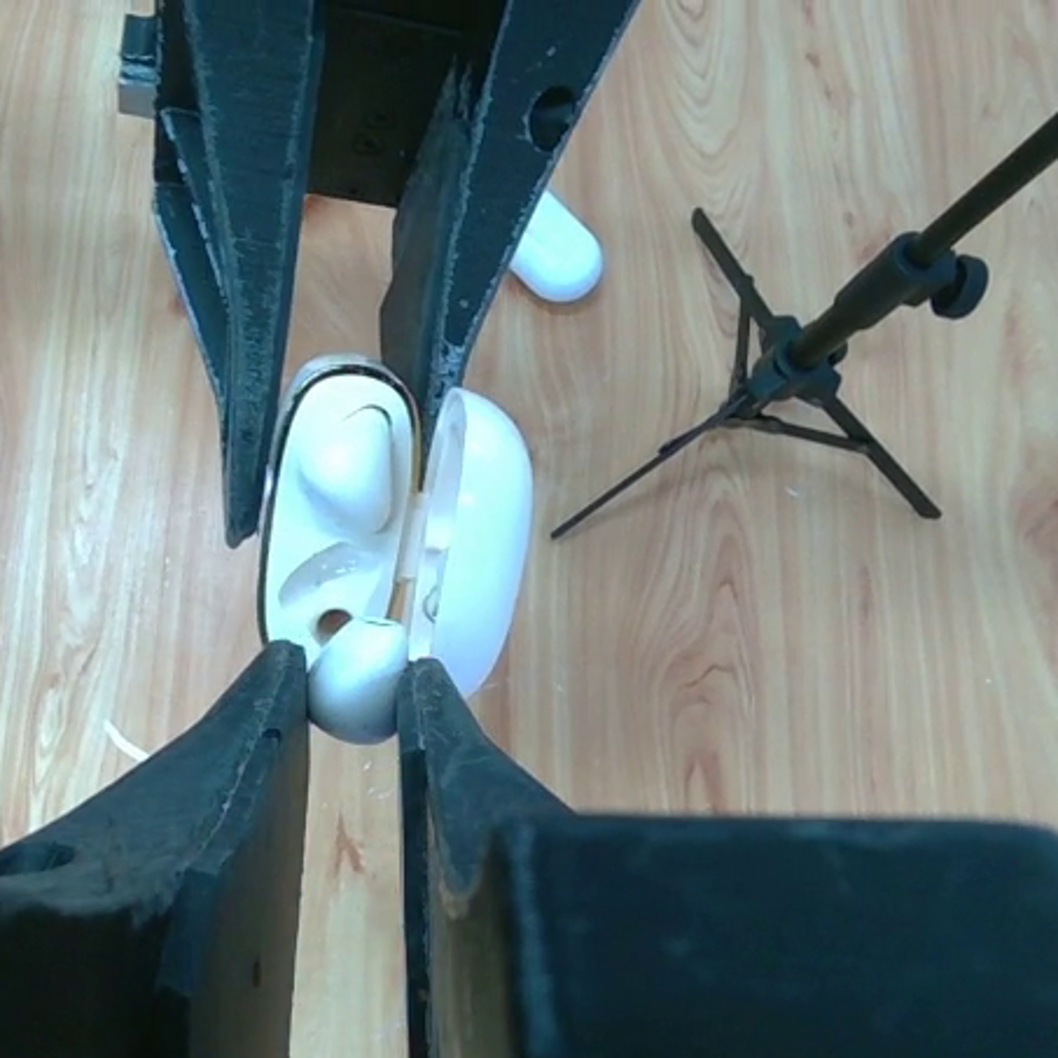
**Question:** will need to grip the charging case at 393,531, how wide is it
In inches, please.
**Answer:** About 1.6 in.

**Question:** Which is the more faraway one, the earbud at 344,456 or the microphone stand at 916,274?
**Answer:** It's the microphone stand.

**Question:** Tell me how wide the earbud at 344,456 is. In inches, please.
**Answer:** Looks like 0.5 in.

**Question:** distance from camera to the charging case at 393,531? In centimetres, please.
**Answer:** I'd estimate 15.6 cm.

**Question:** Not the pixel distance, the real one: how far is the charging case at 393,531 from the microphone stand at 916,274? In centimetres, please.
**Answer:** About 26.5 cm apart.

